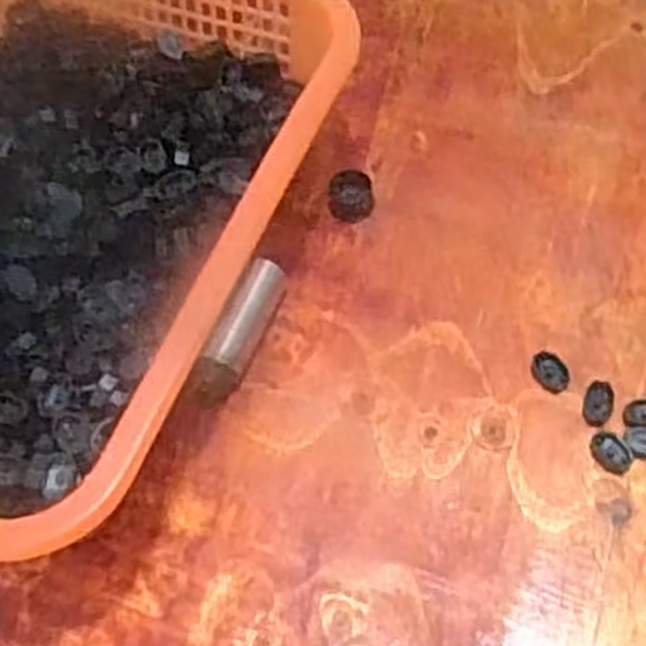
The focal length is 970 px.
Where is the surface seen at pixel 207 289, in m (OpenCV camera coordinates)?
(-0.052, -0.015, 0.439)

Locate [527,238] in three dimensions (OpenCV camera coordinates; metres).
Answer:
(0.115, -0.047, 0.538)

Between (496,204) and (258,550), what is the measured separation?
0.24 metres

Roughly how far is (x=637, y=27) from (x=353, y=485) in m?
0.35

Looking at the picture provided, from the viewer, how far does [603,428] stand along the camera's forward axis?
471 mm

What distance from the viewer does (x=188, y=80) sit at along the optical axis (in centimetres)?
55.4

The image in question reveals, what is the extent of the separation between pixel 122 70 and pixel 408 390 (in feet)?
0.81

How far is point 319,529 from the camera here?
1.511 ft

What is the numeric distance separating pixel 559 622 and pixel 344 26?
0.32 metres

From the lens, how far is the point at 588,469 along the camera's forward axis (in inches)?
18.20

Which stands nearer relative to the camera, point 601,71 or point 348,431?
point 348,431

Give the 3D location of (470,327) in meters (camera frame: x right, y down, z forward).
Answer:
(0.078, 0.002, 0.509)

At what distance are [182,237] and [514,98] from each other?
227 mm

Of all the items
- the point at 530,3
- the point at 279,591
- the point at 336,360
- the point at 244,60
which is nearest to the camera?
the point at 279,591

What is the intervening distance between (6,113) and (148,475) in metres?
0.22

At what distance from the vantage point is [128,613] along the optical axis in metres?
0.45

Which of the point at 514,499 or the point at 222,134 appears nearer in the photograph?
the point at 514,499

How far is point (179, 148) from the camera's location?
0.53m

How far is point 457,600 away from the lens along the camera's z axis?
1.432 feet

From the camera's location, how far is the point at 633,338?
1.628ft

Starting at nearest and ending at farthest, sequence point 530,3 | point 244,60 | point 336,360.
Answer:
point 336,360, point 244,60, point 530,3

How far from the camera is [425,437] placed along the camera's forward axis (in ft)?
1.57

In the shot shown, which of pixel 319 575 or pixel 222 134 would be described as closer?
pixel 319 575
